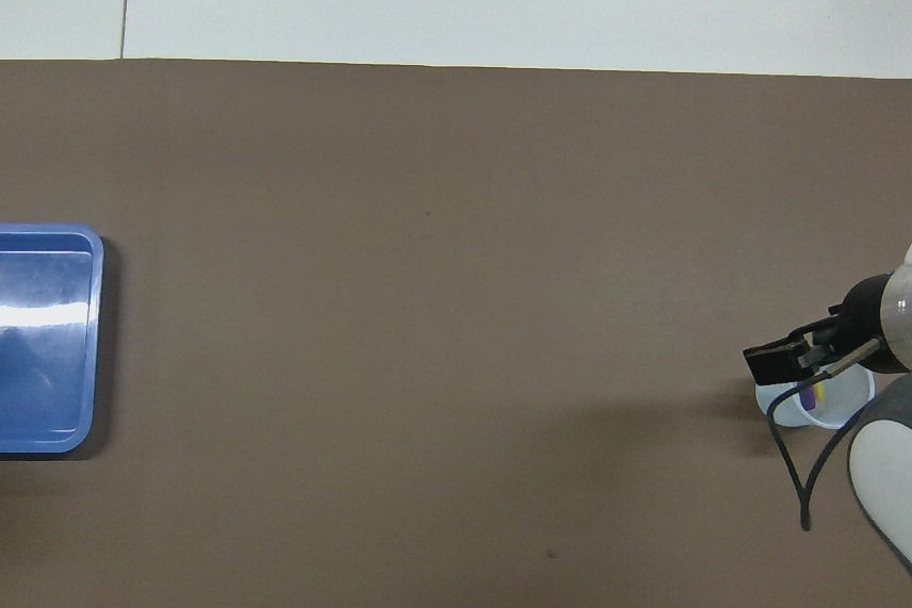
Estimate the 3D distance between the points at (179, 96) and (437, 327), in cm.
44.0
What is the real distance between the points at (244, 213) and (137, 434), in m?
0.296
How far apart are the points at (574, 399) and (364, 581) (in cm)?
32.7
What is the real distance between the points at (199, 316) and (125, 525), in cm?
25.8
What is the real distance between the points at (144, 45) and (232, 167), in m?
0.196
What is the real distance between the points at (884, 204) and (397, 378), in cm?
65.3
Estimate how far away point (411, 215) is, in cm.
91.0
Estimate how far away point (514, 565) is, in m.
0.848
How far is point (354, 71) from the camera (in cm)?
92.7
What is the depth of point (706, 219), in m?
0.916
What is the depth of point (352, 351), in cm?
88.3
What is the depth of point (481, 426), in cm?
87.0
